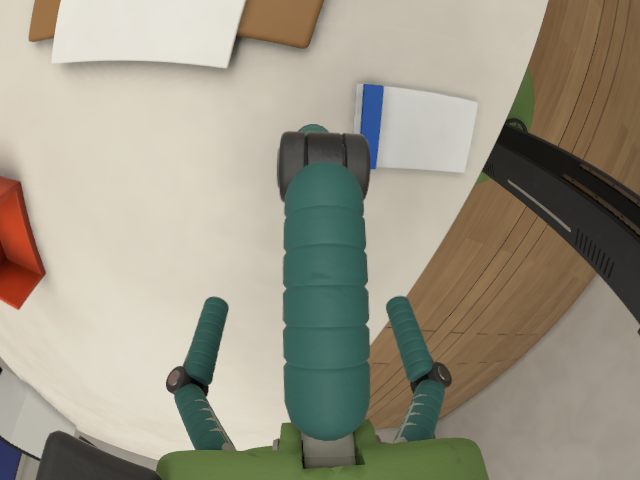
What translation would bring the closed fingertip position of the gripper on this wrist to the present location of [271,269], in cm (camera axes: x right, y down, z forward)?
(-3.4, 1.3, 9.0)

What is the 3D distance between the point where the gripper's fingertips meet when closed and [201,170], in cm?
10.1

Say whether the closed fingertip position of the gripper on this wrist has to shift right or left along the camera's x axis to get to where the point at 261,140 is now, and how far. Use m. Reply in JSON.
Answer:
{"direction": "left", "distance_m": 0.031}

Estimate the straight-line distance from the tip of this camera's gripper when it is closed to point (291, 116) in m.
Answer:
0.090

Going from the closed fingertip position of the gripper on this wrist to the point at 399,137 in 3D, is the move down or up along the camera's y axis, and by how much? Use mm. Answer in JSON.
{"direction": "up", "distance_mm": 76}

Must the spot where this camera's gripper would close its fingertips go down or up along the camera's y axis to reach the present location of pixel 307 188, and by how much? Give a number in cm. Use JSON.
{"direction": "up", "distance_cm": 1.9}

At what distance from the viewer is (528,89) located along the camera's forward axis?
22.21 inches

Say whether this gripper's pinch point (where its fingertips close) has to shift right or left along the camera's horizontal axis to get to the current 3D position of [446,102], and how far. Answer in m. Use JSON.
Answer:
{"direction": "right", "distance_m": 0.086}

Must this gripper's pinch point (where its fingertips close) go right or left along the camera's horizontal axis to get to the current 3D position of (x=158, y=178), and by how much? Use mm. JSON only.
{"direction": "left", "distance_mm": 108}

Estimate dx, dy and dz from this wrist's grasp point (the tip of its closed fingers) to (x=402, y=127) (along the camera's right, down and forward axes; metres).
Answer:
(0.057, -0.082, 0.028)

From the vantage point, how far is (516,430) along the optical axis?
1758 millimetres

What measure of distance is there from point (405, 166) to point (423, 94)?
1.96 inches

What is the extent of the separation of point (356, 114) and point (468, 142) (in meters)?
0.082

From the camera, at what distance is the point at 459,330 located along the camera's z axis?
1.586 meters

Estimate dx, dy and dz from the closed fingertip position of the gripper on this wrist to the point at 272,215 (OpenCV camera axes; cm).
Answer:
(-2.8, -2.8, 6.2)

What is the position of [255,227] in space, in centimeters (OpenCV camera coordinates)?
(-4.7, -0.9, 19.7)

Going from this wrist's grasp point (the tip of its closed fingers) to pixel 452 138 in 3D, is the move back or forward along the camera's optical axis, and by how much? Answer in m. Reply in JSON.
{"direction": "forward", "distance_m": 0.033}

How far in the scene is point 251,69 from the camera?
13.6cm

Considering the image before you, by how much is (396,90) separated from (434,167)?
0.196 ft

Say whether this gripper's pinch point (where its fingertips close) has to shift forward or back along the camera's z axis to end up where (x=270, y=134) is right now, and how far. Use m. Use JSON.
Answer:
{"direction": "forward", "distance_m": 0.030}
